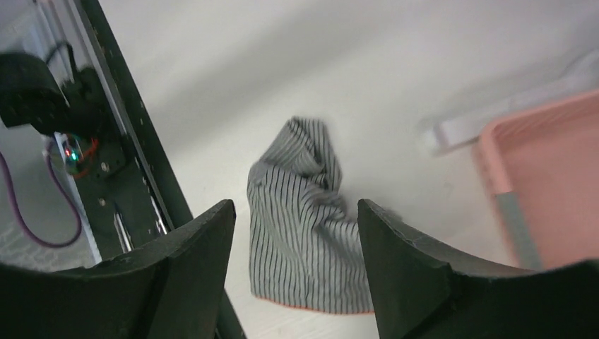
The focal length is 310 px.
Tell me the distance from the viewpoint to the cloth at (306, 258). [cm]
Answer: 31.9 centimetres
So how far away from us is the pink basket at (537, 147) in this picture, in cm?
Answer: 32.8 centimetres
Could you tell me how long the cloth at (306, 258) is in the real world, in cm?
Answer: 22.1 centimetres
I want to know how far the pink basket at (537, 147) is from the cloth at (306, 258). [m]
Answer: 0.276 metres
